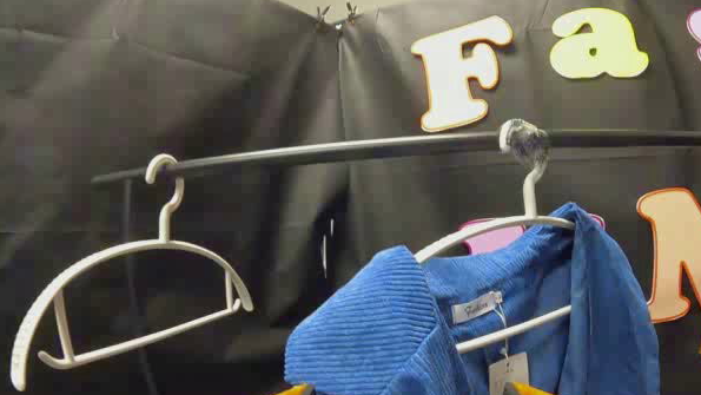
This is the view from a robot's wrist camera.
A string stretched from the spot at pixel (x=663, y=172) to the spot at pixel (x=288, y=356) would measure 72.8 centimetres.
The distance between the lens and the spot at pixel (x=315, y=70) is 106.6 centimetres.
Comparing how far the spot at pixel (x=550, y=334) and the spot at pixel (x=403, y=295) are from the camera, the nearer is the spot at pixel (x=403, y=295).
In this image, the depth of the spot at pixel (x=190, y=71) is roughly 70.0 centimetres.
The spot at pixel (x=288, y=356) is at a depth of 15.4 centimetres.
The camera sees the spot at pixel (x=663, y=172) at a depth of 52.5 centimetres.
